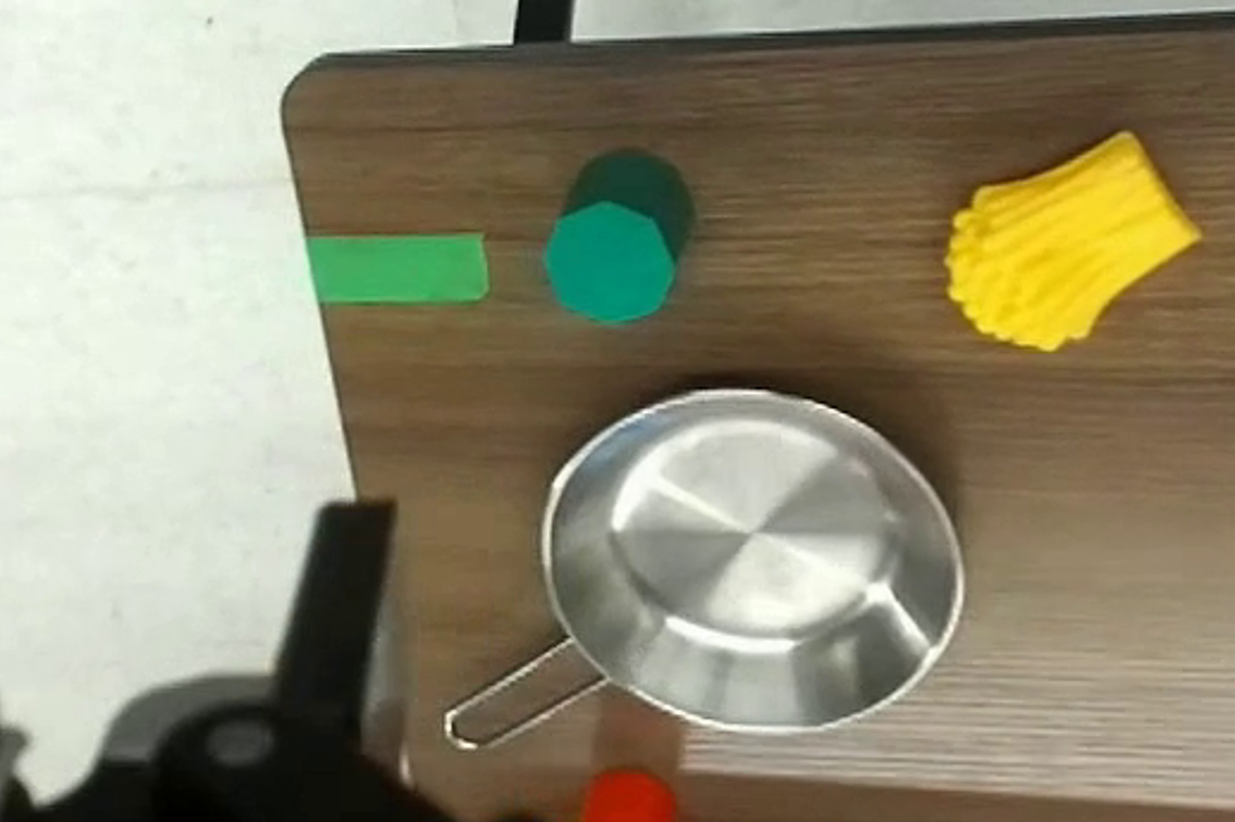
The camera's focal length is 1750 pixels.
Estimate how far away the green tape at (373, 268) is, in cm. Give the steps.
Real size ≈ 5.8 cm
Opposite edges: (314, 272), (486, 269)
Size in the image = √((486 - 314)² + (272 - 269)²) = 172 px
Depth = focal length × real size / size in the image = 1750 × 5.8 / 172 = 59.0 cm
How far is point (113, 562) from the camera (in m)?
1.630
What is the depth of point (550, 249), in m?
0.509
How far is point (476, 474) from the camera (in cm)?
61.0
